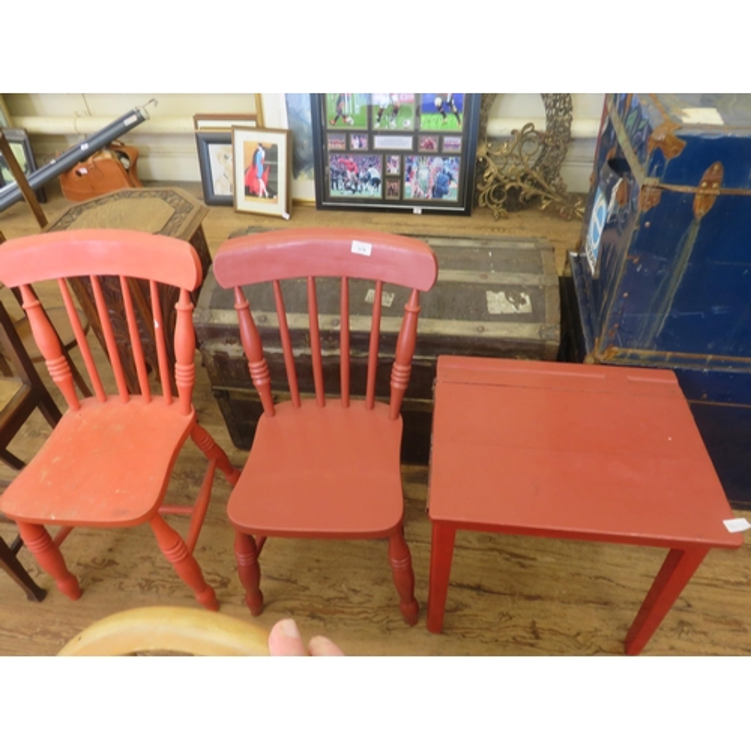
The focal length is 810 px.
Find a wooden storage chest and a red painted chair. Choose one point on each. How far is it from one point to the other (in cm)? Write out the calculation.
Wooden storage chest: at (449, 322), depth ≈ 186.4 cm
Red painted chair: at (323, 430), depth ≈ 174.1 cm
Offset in the image plane ≈ 37.3 cm
Depth offset = 186.4 - 174.1 = 12.3 cm
Total distance = √(offset in the image plane² + depth offset²) = √(37.3² + 12.3²) = 39.3 cm
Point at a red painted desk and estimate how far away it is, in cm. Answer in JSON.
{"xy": [573, 467], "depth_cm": 153.0}
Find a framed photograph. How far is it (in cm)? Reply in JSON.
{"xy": [395, 150], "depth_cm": 290.9}
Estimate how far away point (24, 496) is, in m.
1.628
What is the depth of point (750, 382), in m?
1.736
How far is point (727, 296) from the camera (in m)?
1.630
